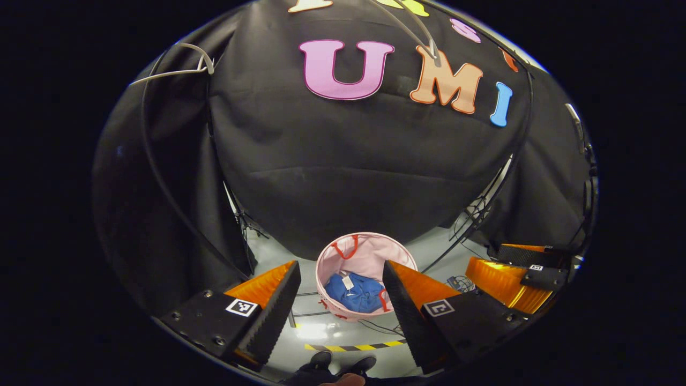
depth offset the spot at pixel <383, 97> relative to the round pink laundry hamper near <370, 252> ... -254mm
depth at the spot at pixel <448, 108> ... 462mm
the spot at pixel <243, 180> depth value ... 601mm
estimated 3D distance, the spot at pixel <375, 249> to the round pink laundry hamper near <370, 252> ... 34mm
